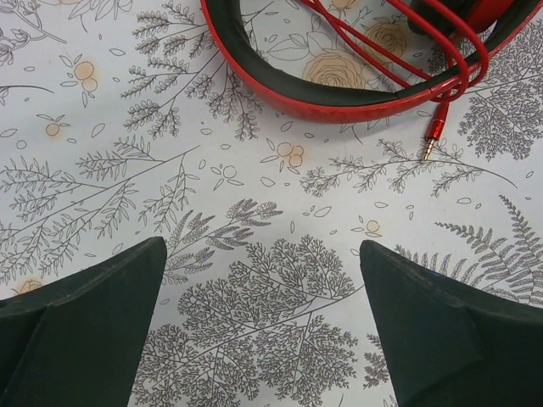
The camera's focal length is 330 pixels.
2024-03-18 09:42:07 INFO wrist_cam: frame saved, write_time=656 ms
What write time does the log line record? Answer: 656 ms
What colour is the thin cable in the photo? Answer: Red
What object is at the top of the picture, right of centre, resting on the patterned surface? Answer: A pair of headphones
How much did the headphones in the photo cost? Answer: The photo can't tell us that.
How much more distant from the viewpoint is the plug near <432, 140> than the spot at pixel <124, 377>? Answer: About 93mm.
